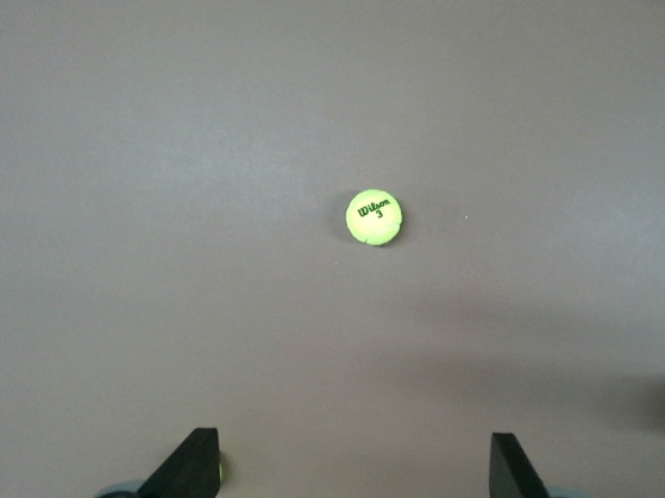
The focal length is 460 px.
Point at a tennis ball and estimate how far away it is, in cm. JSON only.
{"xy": [374, 213], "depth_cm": 55.5}
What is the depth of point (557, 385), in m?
0.643
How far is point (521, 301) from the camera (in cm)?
63.0
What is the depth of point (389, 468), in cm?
65.5
